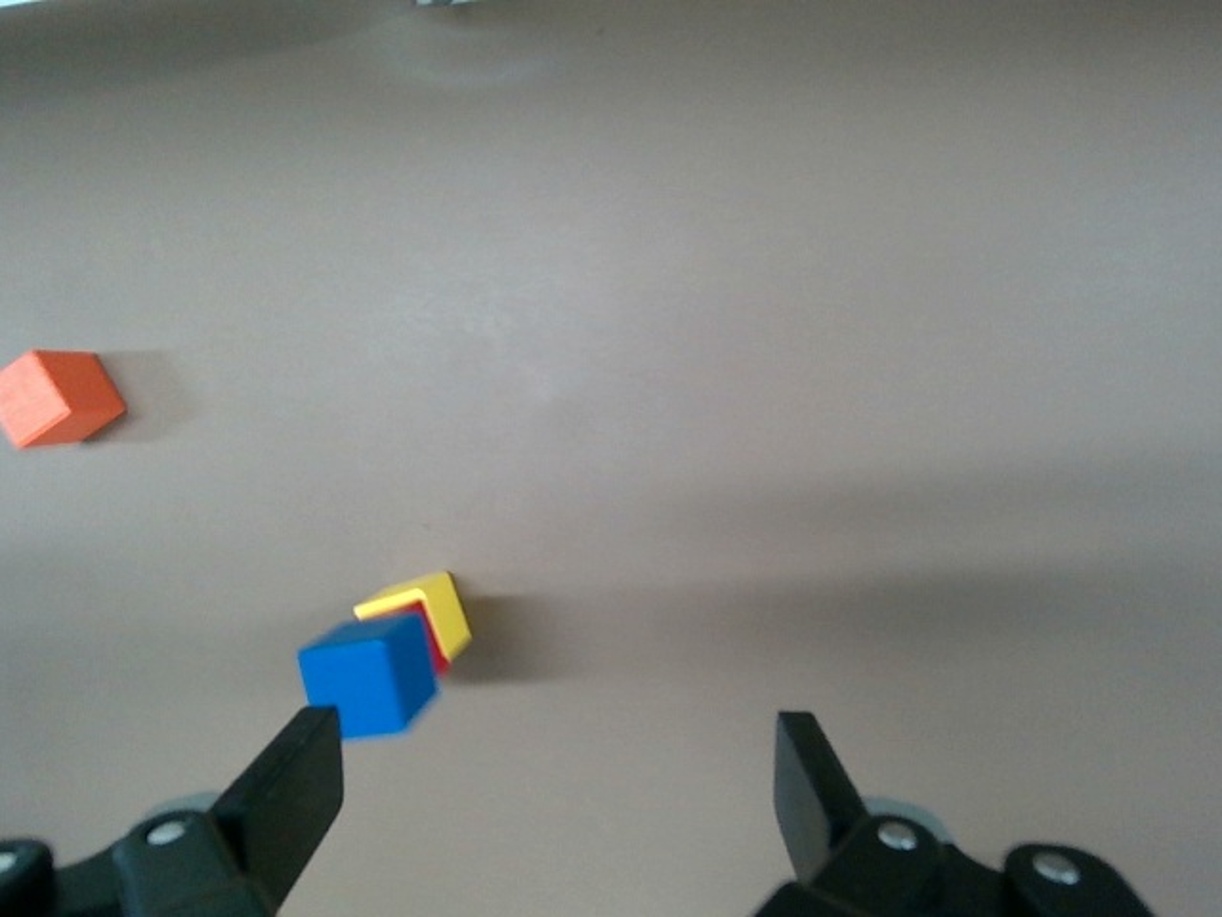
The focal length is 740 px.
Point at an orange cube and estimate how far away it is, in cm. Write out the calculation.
Location: (58, 392)
Endpoints: (55, 351), (65, 443)
Span in the image = √((65 − 55)² + (443 − 351)²) = 93 px
True span ≈ 6.5 cm
Depth = focal length × true span / span in the image = 740 × 6.5 / 93 = 51.7 cm
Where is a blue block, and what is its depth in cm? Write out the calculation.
Location: (367, 669)
Endpoints: (306, 689), (432, 667)
Span in the image = √((432 − 306)² + (689 − 667)²) = 128 px
True span ≈ 6.7 cm
Depth = focal length × true span / span in the image = 740 × 6.7 / 128 = 38.7 cm
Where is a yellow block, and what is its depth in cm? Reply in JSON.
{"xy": [434, 591], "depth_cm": 49.1}
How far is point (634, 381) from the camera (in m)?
0.485
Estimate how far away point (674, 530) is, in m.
0.492
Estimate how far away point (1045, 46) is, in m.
0.431
